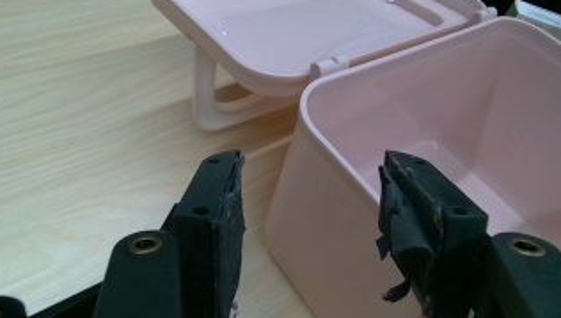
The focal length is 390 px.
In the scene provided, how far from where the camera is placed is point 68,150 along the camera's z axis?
0.276 meters

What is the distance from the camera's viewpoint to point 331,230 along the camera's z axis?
0.185m

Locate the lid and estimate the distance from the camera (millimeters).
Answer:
(304,11), 297 millimeters

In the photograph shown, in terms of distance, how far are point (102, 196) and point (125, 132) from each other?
0.059 meters

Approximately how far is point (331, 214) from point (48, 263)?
0.172m

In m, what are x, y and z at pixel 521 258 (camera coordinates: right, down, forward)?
(0.041, 0.017, 0.065)

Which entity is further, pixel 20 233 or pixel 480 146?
pixel 480 146

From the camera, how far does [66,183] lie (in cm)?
26.0

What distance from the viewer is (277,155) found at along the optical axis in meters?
0.315

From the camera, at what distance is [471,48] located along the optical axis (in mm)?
264

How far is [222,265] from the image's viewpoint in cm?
7.8

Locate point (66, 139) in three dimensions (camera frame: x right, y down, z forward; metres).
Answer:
(-0.158, -0.014, 0.281)

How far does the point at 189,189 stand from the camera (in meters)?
0.086

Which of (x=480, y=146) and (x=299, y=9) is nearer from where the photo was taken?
(x=299, y=9)

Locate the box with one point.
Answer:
(474,190)

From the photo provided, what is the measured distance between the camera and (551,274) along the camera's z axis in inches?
2.43

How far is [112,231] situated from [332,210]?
151 millimetres

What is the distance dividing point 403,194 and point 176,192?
8.19 inches

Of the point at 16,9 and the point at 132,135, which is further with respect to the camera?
the point at 16,9
